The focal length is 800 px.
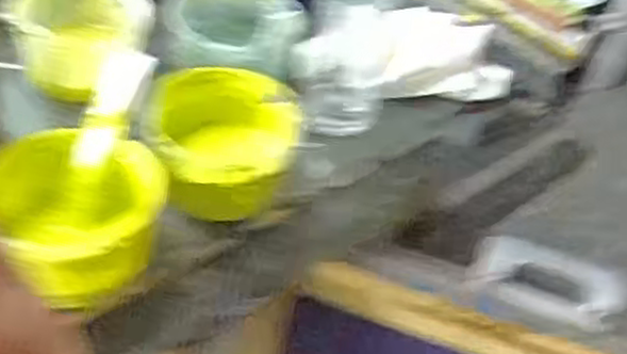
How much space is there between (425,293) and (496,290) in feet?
0.202

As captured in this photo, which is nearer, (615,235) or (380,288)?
(380,288)

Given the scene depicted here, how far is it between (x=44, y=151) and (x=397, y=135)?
1.043ft

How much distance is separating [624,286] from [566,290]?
5.3 centimetres

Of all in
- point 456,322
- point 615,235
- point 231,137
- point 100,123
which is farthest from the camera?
point 615,235

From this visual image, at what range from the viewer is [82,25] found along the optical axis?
0.739m

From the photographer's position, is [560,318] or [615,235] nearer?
[560,318]

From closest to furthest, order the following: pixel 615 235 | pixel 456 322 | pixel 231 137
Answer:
pixel 231 137, pixel 456 322, pixel 615 235

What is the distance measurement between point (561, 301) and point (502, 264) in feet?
0.197

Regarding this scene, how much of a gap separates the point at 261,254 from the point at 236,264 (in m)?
0.023

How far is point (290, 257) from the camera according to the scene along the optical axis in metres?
0.679

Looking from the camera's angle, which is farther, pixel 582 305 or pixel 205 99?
pixel 582 305

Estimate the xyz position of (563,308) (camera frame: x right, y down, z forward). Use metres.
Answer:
(0.217, 0.113, 0.735)

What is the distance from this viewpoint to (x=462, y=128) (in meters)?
0.778

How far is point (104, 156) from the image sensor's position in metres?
0.557

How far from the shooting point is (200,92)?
2.108ft

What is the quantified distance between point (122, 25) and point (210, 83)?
0.152m

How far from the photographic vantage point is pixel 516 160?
2.845 ft

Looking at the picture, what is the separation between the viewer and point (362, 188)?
0.715 m

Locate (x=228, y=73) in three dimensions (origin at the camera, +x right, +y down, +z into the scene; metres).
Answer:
(-0.070, -0.085, 0.642)

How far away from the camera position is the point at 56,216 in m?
0.563

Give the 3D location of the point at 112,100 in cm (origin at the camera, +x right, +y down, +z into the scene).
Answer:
(-14.5, -5.5, 56.4)

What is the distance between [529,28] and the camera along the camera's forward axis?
2.862 feet
